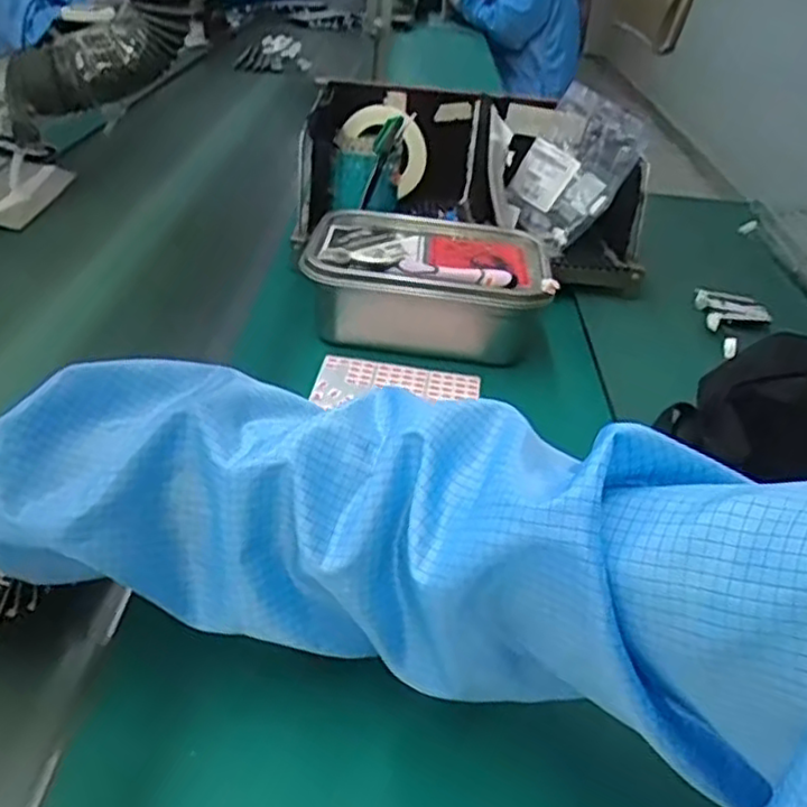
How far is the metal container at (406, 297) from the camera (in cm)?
77.7
